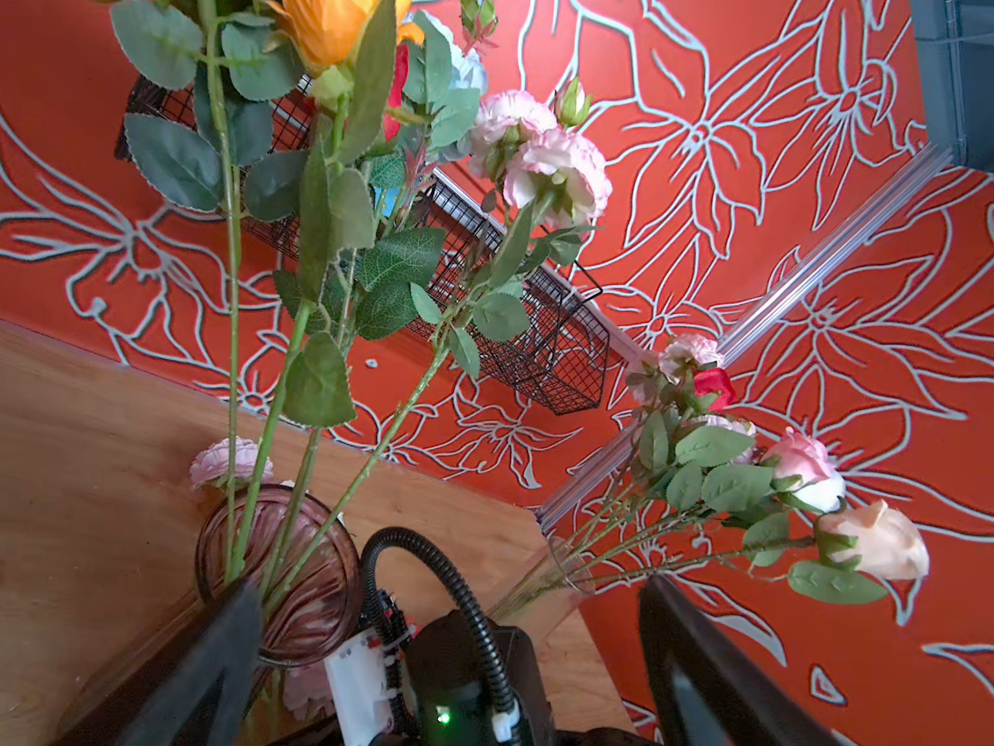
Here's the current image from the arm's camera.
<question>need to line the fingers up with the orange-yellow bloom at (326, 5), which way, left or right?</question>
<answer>left</answer>
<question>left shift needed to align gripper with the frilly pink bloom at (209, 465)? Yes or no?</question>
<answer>Yes.</answer>
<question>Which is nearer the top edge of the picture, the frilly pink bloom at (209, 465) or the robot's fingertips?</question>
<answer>The frilly pink bloom at (209, 465).</answer>
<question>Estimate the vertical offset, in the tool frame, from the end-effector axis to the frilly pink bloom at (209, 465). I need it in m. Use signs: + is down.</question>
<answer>0.216</answer>
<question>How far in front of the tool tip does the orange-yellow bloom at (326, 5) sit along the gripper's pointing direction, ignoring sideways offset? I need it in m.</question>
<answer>0.157</answer>
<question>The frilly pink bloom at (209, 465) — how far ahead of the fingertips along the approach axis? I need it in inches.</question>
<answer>11.6</answer>
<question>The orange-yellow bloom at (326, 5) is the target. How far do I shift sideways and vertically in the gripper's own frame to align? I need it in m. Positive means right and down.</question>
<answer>-0.047, -0.125</answer>
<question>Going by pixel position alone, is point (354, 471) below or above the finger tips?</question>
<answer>Above.</answer>
